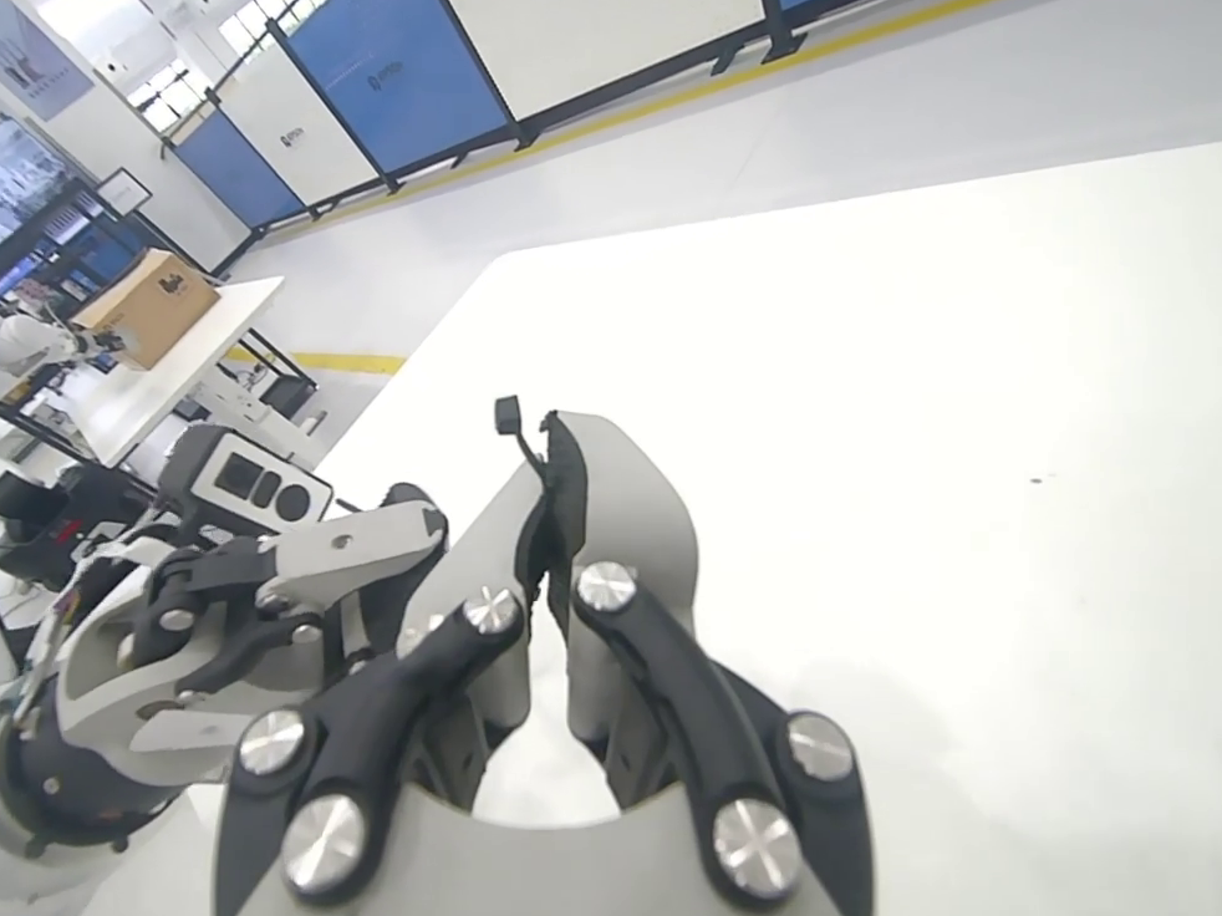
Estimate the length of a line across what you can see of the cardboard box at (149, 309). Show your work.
True span ≈ 23.2 cm
Edge pixels: (120, 280), (178, 338)
Apparent span = sqrt((178 - 120)^2 + (338 - 280)^2) = 82 px
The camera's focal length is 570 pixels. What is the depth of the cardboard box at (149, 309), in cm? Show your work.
Depth = focal length * true span / apparent span = 570 * 23.2 / 82 = 161.3 cm
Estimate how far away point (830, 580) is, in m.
0.260
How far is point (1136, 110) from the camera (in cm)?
115.2
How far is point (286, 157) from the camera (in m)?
4.087
